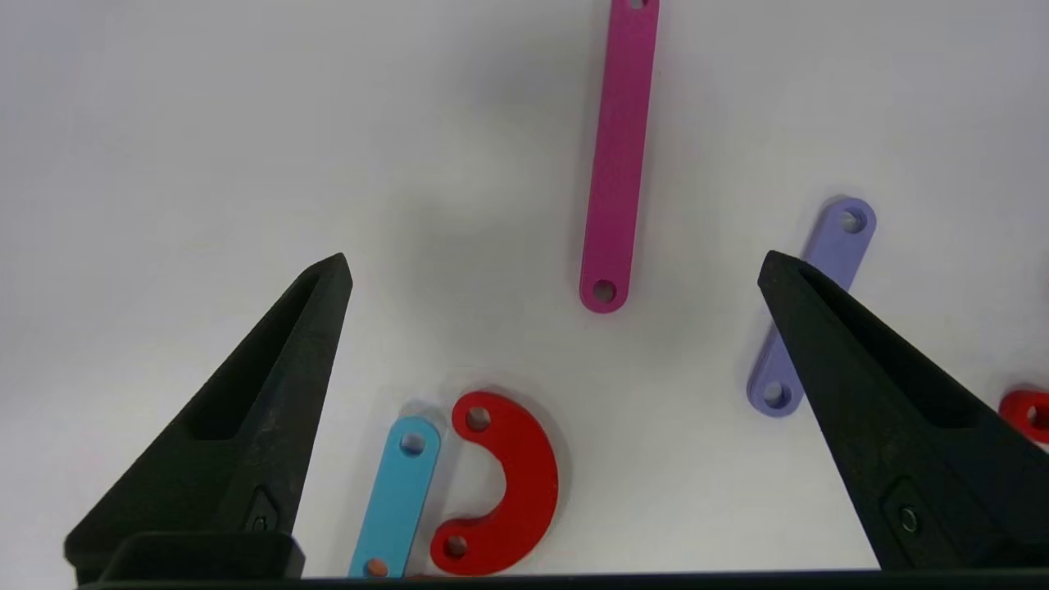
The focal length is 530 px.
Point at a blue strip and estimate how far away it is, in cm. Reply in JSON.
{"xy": [398, 490], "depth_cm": 20.0}
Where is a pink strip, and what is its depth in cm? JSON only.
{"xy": [613, 230], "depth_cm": 20.3}
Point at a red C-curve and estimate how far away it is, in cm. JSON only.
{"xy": [501, 535], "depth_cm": 20.2}
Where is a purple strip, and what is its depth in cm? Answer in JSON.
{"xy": [846, 224], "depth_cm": 20.4}
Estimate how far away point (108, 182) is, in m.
0.225
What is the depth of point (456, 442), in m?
0.211
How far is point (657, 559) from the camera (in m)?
0.207
